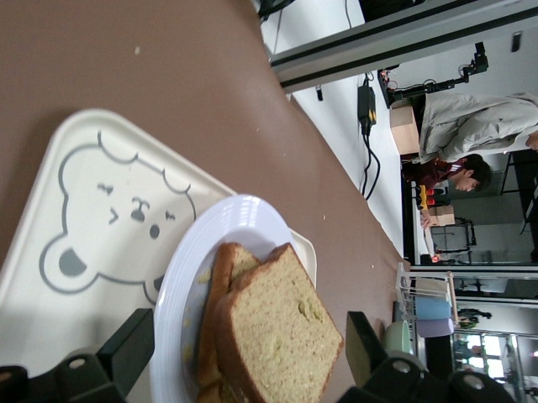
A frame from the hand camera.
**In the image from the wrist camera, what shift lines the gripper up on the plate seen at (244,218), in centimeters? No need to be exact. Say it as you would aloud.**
one centimetre to the left / four centimetres up

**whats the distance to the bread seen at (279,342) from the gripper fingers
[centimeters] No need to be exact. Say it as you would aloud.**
nine centimetres

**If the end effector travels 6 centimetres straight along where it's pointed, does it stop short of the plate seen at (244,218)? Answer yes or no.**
yes

